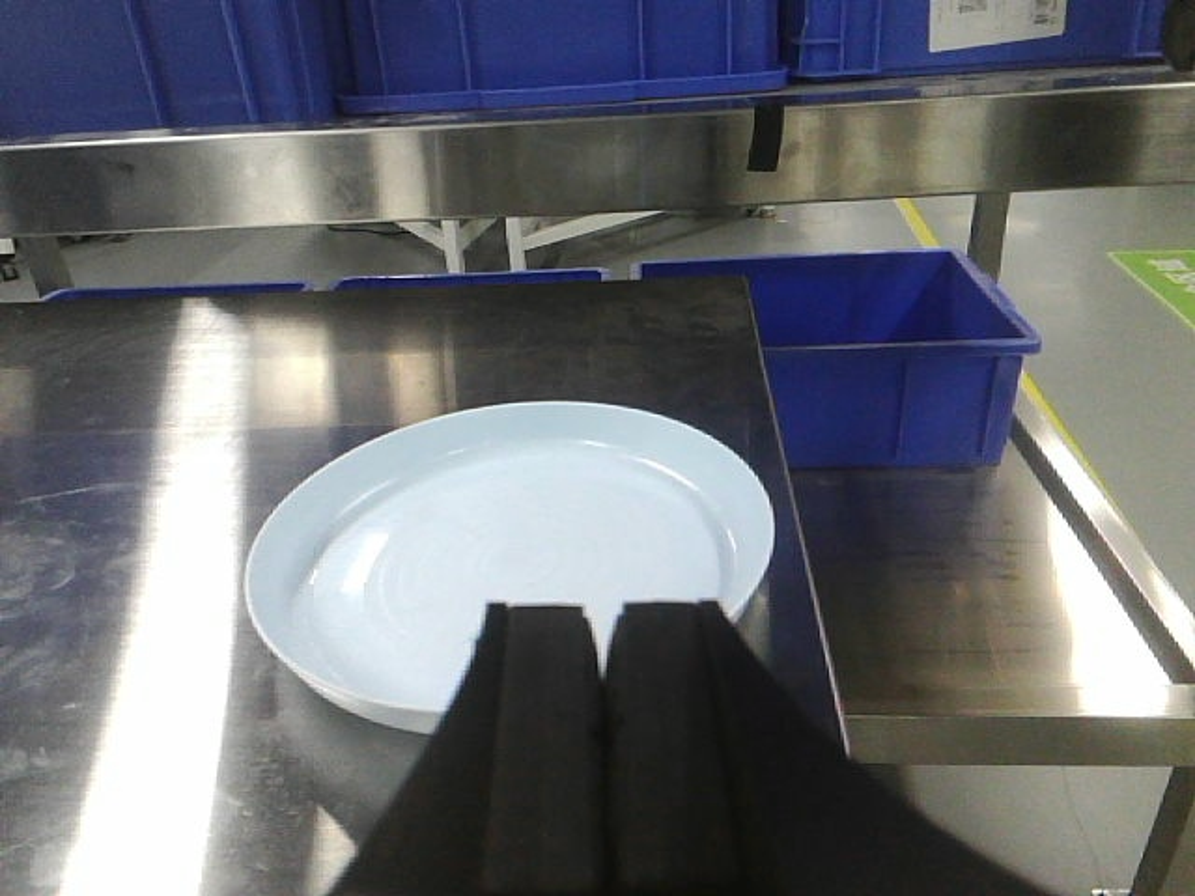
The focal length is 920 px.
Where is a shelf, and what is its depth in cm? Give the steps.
Position in the image: (562, 159)
Opposite edges: (595, 118), (600, 211)
Size in pixels = sqrt((600 - 595)^2 + (211 - 118)^2) = 93 px
True size: about 5.6 cm
Distance = focal length * true size / size in pixels = 920 * 5.6 / 93 = 55.4 cm
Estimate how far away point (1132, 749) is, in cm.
70.5
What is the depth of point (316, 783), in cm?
25.9
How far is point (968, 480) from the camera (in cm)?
93.0
